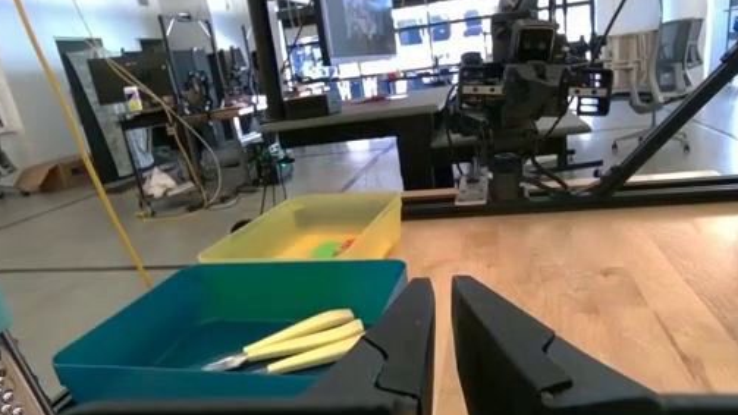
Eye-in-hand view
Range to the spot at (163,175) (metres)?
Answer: About 4.806 m.
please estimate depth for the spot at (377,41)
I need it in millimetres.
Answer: It's 1376 mm away.
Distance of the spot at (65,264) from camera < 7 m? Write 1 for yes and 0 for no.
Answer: 1
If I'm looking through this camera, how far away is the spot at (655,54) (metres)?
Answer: Its depth is about 4.678 m.
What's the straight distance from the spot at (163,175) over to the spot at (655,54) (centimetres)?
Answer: About 510.0 cm, straight-line.
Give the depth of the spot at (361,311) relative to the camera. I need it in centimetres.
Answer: About 45.1 cm.
